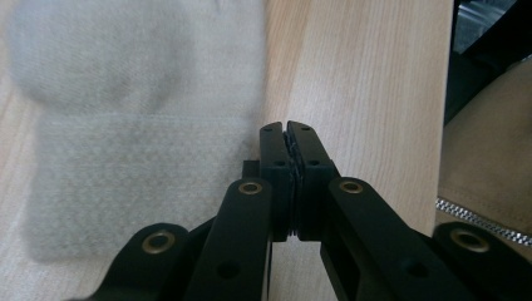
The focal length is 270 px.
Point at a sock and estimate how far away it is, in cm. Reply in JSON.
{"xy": [139, 69], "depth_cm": 11.2}
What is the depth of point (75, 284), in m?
0.098
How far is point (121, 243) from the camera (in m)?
0.088
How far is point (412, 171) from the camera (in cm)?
13.0
